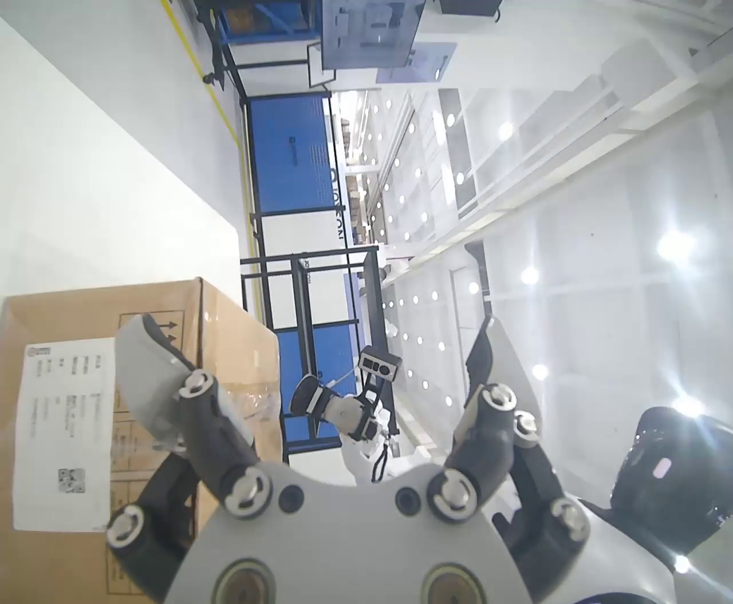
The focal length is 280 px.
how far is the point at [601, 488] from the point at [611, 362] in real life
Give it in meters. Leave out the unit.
1.7
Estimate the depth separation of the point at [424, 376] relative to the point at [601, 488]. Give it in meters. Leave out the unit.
2.3
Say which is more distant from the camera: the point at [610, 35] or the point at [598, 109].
point at [598, 109]
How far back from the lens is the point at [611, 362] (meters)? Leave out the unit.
3.6
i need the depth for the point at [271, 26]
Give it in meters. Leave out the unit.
2.3
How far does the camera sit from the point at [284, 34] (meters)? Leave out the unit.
2.4
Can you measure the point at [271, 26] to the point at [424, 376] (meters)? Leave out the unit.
5.7
